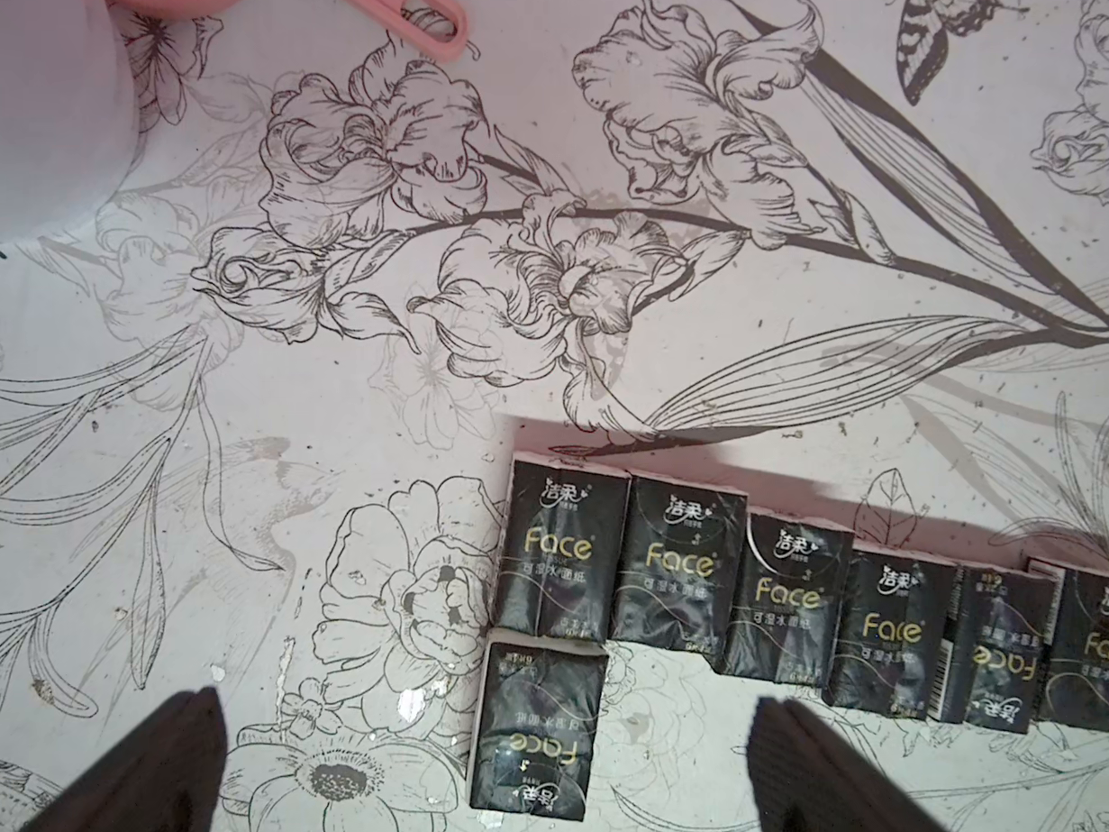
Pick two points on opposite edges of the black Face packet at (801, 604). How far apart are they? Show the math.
Physical size ~ 4.3 cm
Endpoints: (737, 591), (838, 612)
Size in the image = sqrt((838 - 737)**2 + (612 - 591)**2) = 103 px
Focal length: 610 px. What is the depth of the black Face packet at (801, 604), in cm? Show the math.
Depth = focal length * physical size / size in the image = 610 * 4.3 / 103 = 25.5 cm
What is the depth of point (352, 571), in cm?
25.1
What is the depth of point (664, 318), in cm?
25.8
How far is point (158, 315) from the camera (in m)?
0.241
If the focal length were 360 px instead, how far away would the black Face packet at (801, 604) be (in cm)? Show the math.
Depth = focal length * physical size / size in the image = 360 * 4.3 / 103 = 15.0 cm
